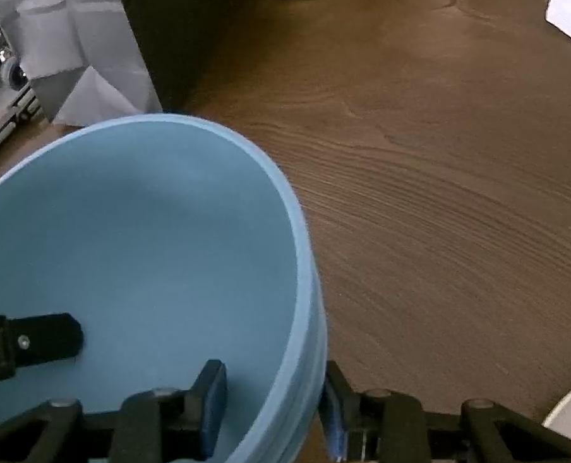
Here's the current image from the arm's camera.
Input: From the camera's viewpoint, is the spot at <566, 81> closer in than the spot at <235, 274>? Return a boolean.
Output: false
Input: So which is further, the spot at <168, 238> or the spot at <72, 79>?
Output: The spot at <72, 79>.
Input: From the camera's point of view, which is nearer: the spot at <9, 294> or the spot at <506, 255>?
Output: The spot at <9, 294> is nearer the lens.
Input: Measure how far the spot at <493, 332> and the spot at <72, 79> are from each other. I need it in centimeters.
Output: I get 37.2 centimeters.
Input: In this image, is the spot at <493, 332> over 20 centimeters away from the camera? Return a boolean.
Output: true
